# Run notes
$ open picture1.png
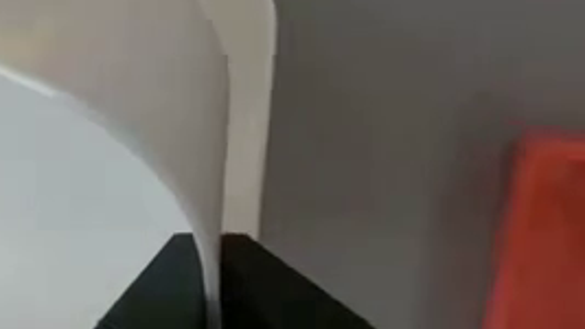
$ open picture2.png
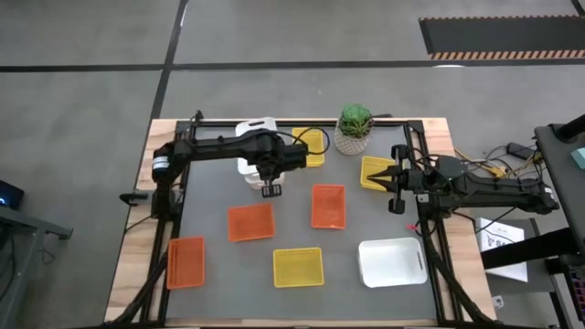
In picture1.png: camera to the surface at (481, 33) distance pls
about 9.9 in

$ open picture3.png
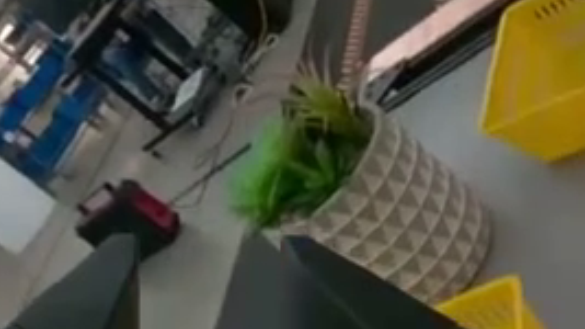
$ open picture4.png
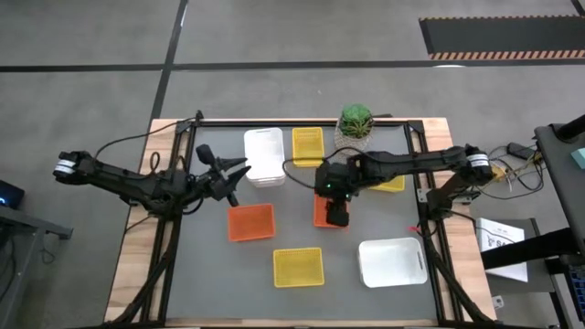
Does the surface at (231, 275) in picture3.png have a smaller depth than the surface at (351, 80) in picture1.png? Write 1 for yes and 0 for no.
0

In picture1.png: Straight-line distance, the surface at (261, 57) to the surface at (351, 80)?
about 1.3 in

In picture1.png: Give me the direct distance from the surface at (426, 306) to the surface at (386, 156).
about 2.5 in

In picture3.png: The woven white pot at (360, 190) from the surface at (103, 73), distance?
about 138.6 in

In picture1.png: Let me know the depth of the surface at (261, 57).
about 10.0 in

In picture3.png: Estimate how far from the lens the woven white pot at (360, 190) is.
about 19.8 in

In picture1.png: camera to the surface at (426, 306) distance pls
about 11.5 in

